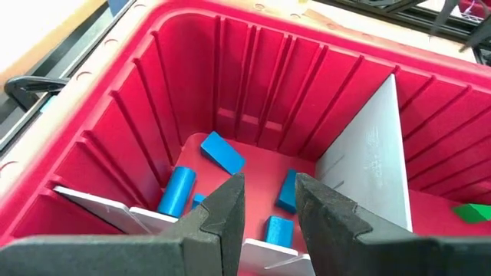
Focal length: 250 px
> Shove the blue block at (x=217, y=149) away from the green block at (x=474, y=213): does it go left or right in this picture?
Left.
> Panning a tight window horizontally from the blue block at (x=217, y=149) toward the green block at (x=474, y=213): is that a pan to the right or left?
Right.
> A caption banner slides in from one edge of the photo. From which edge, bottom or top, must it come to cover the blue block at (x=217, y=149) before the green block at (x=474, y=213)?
Top.
